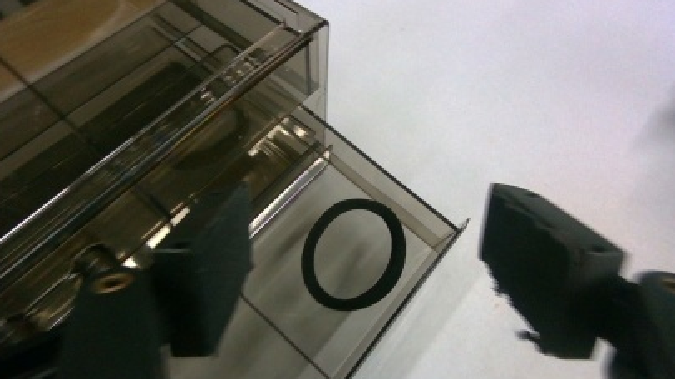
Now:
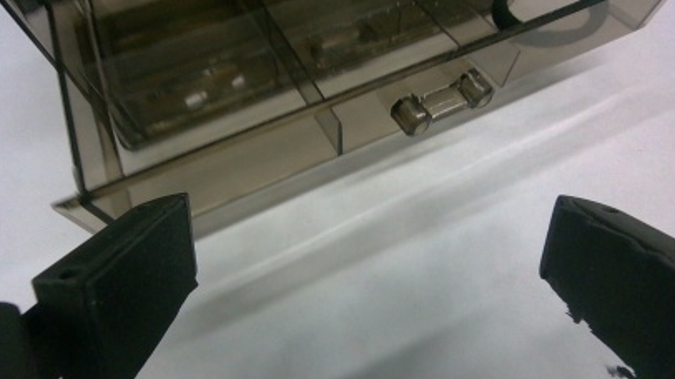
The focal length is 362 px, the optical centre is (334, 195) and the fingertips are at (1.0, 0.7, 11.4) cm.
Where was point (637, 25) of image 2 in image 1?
[443, 247]
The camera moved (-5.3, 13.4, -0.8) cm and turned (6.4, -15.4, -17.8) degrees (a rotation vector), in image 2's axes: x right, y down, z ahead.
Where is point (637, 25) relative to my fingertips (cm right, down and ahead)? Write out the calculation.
Same point in image 1: (443, 247)
Lens distortion: small
Corrected for the turn = (443, 247) rotated by (-6.4, 15.4, 17.8) degrees = (533, 351)
Parallax in y = 351 − 25 = 326 px
Pixels from centre = 351 − 195 = 156 px
Depth = (focal length × move down − pixels from centre × move ahead) ÷ parallax = (362 × 13.4 − 156 × (-0.8)) ÷ 326 = (4850.8 − (-124.8)) ÷ 326 = 4975.6 ÷ 326 = 15.3 cm
Right of the camera = (x − centre x) × depth ÷ focal length = (637 − 334) × 15.3 ÷ 362 = 12.8 cm
Down from the camera = (y − centre y) × depth ÷ focal length = (25 − 195) × 15.3 ÷ 362 = -7.2 cm
From the fingertips = (right, down, depth) − fingertips = (12.8, -7.2, 15.3) − (1.0, 0.7, 11.4) = (11.8, -7.9, 3.9) cm
Between the fingers? no
